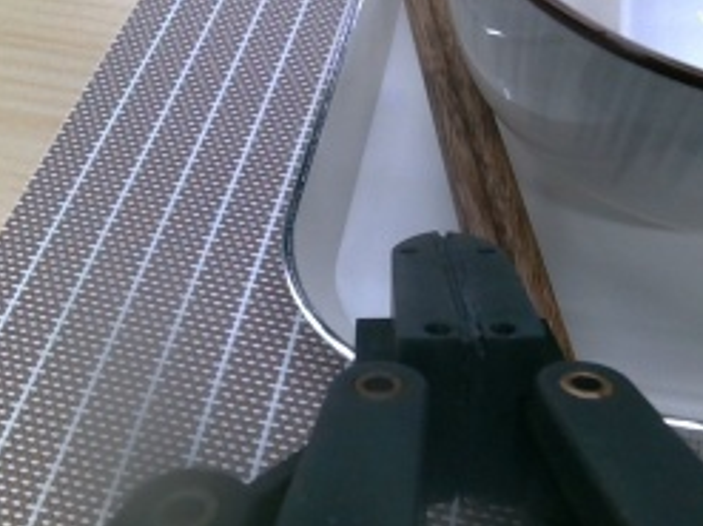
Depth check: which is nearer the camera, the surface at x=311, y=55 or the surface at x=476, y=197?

the surface at x=476, y=197

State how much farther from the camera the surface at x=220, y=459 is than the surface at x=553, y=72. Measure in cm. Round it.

3 cm

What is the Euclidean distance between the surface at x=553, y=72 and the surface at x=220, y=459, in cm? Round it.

9 cm

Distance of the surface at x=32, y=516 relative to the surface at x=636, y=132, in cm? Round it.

12 cm

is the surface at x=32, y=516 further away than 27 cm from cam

nope

